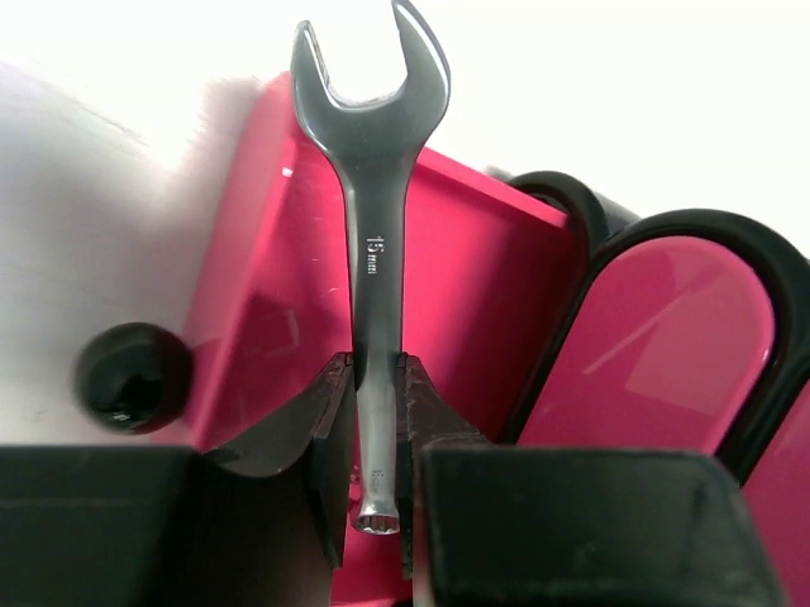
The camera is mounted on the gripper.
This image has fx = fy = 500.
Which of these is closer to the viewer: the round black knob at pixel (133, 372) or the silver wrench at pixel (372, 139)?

silver wrench

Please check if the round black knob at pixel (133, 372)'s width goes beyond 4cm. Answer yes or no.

No

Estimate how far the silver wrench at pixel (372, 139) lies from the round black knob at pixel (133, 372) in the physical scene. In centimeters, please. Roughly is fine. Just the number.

8

